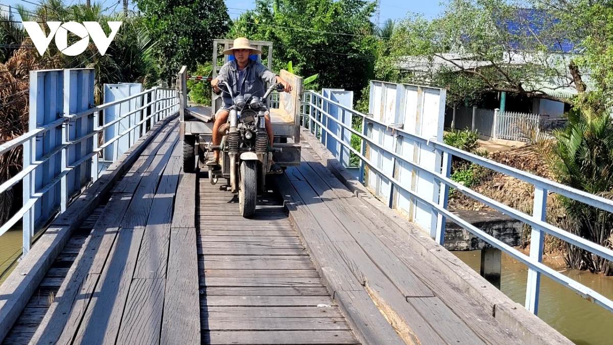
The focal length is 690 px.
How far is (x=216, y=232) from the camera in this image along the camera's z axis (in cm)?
715

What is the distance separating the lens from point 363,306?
4.95 metres

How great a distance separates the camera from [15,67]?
16.4 meters

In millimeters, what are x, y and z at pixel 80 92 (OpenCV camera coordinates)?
(-2683, -954, 8219)

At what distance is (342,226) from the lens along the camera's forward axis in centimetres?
729

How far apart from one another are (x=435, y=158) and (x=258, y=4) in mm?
30037

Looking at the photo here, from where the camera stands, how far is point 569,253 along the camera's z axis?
15.6 meters

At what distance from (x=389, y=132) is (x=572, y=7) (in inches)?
617

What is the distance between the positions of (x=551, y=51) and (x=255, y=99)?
59.6ft

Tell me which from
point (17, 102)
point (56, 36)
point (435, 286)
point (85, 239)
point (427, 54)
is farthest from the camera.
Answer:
point (427, 54)

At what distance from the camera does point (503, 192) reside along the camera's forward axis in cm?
1803

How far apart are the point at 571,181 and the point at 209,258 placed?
33.6ft

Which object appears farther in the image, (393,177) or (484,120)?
(484,120)

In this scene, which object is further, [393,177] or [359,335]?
[393,177]

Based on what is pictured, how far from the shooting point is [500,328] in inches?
179

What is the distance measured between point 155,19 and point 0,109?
17.2 m

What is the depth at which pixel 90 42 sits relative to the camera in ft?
67.6

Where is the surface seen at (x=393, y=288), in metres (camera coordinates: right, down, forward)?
(0.67, 0.89, 5.32)

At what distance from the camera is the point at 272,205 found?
8.65 metres

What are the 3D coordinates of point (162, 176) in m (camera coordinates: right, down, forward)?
(-2.07, 0.06, 9.96)

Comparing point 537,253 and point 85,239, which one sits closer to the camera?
point 537,253

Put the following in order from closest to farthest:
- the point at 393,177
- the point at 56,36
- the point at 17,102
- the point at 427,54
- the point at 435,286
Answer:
the point at 435,286 < the point at 393,177 < the point at 17,102 < the point at 56,36 < the point at 427,54

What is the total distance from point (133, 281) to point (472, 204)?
1493cm
